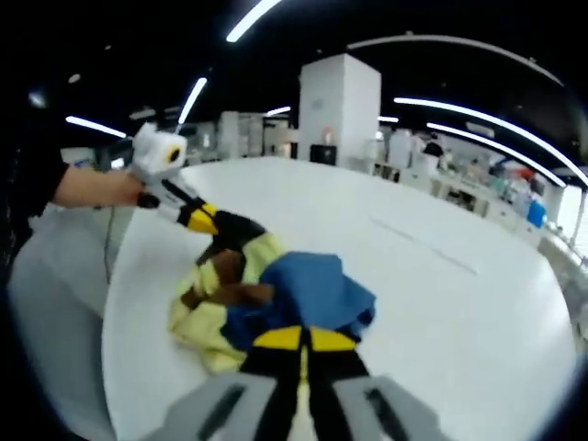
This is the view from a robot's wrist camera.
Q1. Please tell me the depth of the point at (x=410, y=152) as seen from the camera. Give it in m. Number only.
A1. 1.957

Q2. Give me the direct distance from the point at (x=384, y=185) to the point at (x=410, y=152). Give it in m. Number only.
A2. 1.668

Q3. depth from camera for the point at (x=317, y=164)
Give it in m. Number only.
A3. 1.332

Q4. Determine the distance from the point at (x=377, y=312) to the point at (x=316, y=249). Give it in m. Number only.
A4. 0.154

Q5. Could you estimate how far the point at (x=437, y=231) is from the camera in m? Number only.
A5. 0.409

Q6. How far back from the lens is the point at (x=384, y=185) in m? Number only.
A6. 0.855

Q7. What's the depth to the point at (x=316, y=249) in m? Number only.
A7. 0.325

